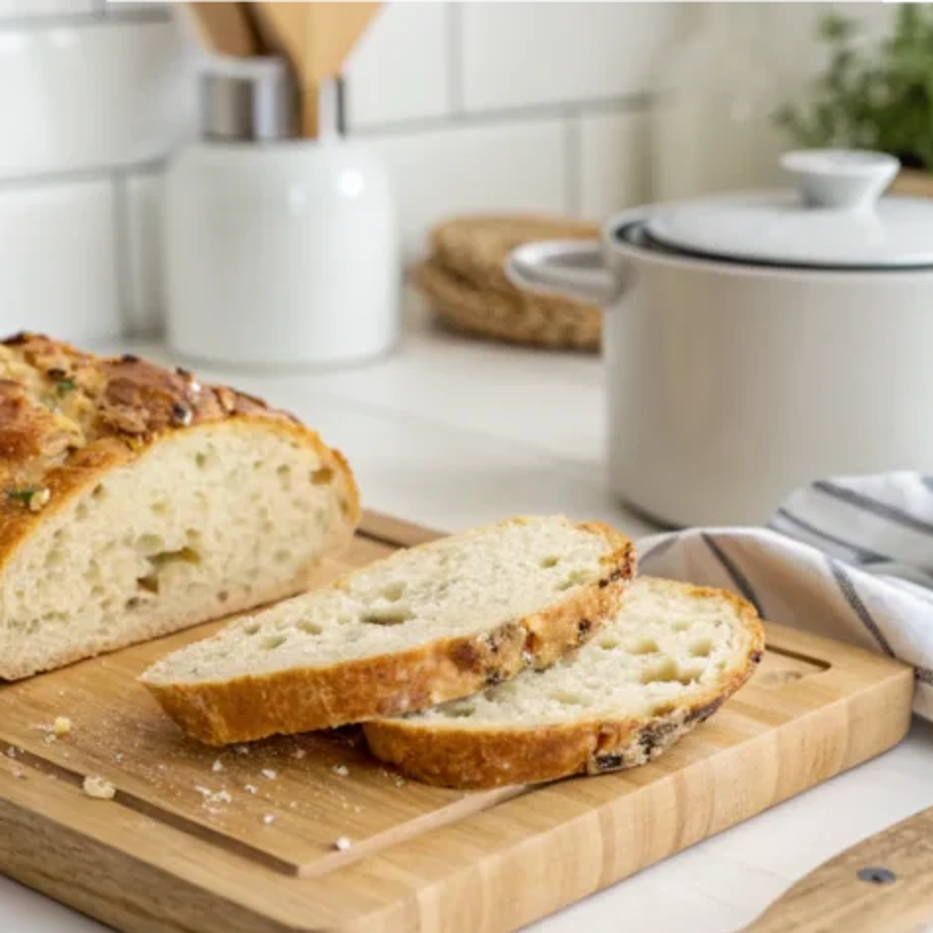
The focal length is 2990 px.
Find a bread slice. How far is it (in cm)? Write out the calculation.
Pixel: (401, 631)
Edges: (165, 710), (633, 556)
Size in the image = sqrt((633 - 165)**2 + (710 - 556)**2) = 493 px
Physical size ~ 16.5 cm
Distance = focal length * physical size / size in the image = 2990 * 16.5 / 493 = 100.1 cm
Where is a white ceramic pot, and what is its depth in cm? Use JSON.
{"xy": [822, 334], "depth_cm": 118.2}
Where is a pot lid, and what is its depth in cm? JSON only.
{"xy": [839, 220], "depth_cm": 120.8}
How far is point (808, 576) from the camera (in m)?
1.094
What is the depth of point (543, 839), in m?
0.934
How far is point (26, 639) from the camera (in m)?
1.049
